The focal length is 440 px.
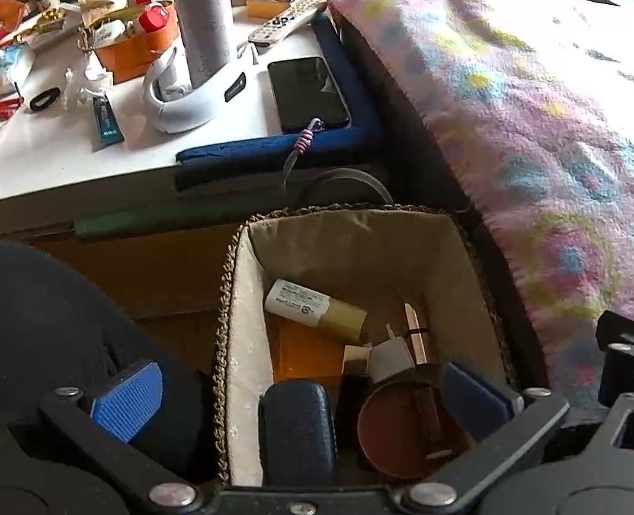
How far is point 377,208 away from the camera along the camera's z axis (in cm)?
36.0

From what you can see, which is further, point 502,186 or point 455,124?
point 455,124

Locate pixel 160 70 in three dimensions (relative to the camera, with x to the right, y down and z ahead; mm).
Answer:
(-191, -231, 488)

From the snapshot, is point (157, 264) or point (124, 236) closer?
point (124, 236)

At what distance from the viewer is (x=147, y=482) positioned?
0.199 feet

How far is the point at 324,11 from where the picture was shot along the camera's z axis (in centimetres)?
62.7

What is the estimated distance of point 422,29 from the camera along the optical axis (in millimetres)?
462

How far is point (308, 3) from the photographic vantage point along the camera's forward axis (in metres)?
0.621

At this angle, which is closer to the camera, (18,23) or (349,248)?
(349,248)

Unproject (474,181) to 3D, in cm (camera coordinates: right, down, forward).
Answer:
(12.7, -6.1, 33.8)

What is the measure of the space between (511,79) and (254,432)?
383mm

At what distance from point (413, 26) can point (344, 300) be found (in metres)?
0.334

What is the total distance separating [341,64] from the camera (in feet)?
1.800

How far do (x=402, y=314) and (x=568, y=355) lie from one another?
174 millimetres

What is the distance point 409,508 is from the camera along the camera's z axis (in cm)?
5.7

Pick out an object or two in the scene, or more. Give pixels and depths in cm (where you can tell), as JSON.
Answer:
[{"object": "remote", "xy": [289, 19], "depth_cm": 59.3}, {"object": "phone", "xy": [307, 93], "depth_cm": 49.2}, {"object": "white table", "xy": [22, 172], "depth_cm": 44.7}, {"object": "round brown lid", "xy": [409, 431], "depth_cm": 29.9}, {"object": "purple flask", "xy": [202, 17], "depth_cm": 42.7}, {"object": "dark blue case", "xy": [297, 431]}]

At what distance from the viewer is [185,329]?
0.646 m

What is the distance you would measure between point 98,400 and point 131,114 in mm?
491
